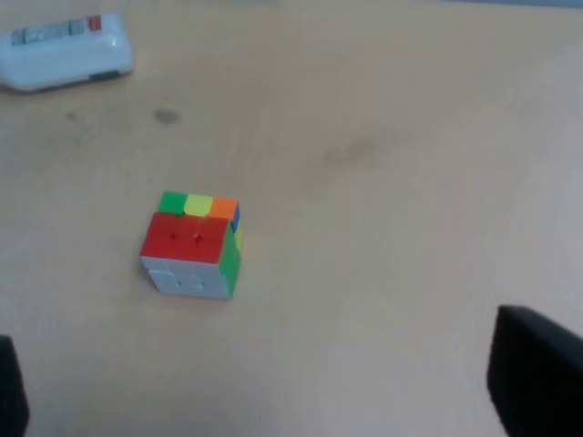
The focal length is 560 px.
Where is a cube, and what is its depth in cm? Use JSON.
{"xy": [190, 245], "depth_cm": 37.2}
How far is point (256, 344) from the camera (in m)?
0.39
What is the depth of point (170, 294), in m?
0.41
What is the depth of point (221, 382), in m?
0.37
